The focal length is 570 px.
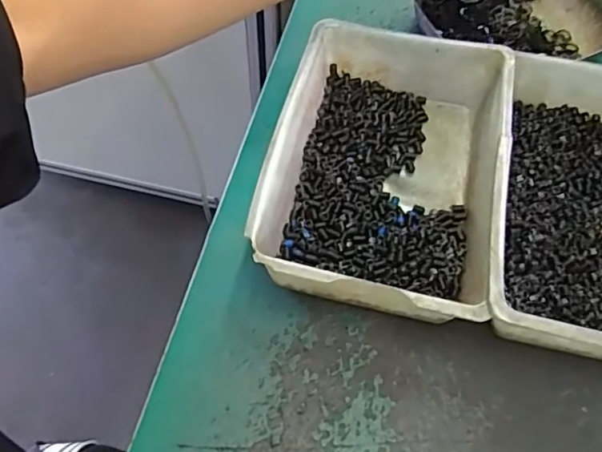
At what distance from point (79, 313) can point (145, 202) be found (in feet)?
0.842

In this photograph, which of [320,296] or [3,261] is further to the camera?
[3,261]

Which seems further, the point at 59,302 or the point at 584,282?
the point at 59,302

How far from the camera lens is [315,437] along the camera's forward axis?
1.023ft

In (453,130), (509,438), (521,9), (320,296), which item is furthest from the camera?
(521,9)

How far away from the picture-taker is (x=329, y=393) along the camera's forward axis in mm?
324

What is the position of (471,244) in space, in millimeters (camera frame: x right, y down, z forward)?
(106, 11, 354)

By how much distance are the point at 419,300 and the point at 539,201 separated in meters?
0.126

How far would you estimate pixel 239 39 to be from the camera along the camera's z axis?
783 millimetres

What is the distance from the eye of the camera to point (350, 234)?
0.366m

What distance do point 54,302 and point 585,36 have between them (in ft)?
3.470

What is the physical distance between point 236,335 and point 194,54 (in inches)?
22.32

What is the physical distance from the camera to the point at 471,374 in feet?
1.079

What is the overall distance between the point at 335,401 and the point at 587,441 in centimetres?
13.8

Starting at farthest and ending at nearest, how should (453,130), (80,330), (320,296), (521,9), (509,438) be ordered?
(80,330) → (521,9) → (453,130) → (320,296) → (509,438)

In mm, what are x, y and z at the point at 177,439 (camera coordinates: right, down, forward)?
(-68, 116, 312)

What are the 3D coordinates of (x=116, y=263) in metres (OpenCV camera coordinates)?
(-0.375, 0.076, 1.160)

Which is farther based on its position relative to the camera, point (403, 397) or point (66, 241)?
point (66, 241)

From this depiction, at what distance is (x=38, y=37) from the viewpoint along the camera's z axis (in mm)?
293

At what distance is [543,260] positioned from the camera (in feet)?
1.125

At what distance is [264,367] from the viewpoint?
1.089 ft

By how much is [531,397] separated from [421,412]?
0.207 feet

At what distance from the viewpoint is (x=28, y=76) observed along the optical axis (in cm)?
30.9
